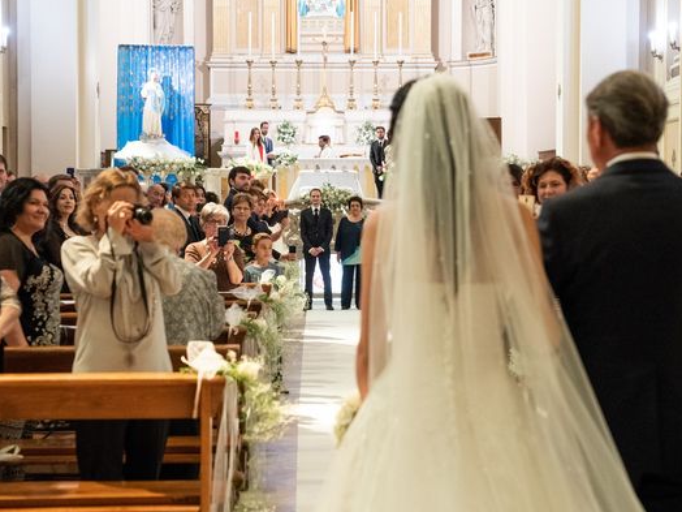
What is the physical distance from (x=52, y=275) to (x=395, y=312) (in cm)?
356

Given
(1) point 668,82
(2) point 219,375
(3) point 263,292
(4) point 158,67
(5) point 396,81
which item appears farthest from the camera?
(5) point 396,81

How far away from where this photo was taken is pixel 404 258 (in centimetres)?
371

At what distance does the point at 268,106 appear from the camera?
29.1m

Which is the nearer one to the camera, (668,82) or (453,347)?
(453,347)

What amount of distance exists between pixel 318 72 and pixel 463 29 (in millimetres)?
3192

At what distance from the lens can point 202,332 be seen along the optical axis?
23.4 ft

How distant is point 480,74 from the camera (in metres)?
28.9

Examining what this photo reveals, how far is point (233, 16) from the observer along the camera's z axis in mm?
29914

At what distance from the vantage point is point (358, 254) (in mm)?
17171

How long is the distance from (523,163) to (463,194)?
20396mm

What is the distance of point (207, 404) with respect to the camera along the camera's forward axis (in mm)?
4935

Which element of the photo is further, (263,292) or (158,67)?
(158,67)

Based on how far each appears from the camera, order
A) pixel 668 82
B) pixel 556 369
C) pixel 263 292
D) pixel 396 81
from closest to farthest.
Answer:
pixel 556 369
pixel 263 292
pixel 668 82
pixel 396 81

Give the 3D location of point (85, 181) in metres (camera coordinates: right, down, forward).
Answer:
(-3.64, -1.06, 20.11)

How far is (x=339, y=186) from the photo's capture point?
21240 millimetres

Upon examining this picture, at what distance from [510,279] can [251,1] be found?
27.0 metres

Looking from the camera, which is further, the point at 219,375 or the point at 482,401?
the point at 219,375

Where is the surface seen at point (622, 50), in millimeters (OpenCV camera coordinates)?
(4314, -3148, 21591)

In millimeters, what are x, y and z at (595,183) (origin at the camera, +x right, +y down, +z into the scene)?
(653, -187, 3617)

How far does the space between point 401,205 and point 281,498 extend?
13.5ft

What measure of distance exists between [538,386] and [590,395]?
16cm

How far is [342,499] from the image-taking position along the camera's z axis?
376 cm
